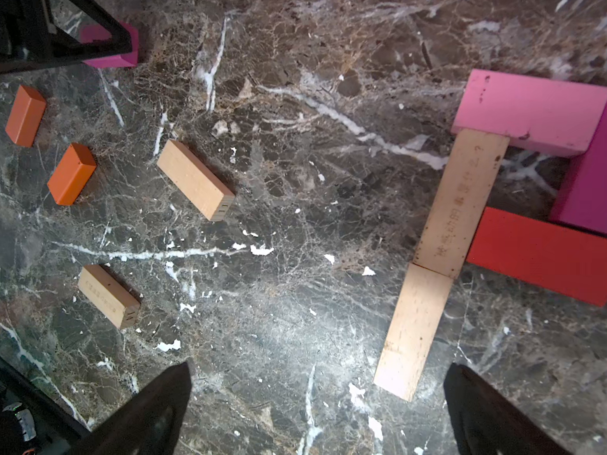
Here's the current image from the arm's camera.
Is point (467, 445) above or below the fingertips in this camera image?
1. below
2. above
1

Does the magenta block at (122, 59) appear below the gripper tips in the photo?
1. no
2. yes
1

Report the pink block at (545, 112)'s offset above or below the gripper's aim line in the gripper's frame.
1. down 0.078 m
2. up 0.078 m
2

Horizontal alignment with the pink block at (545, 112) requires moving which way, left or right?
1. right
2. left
1

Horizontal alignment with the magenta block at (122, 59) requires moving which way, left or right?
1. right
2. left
2

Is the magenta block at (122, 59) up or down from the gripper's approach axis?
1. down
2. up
2

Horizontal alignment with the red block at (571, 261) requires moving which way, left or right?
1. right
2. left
1

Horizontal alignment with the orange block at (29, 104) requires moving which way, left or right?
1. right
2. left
2

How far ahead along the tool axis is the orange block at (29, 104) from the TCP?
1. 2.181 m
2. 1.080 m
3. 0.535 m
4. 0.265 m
4

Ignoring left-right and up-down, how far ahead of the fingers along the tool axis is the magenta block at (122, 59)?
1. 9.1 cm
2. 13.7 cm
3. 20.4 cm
3

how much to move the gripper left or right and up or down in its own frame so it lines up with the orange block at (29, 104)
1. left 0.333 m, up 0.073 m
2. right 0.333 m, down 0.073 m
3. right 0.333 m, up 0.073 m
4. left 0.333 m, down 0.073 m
1

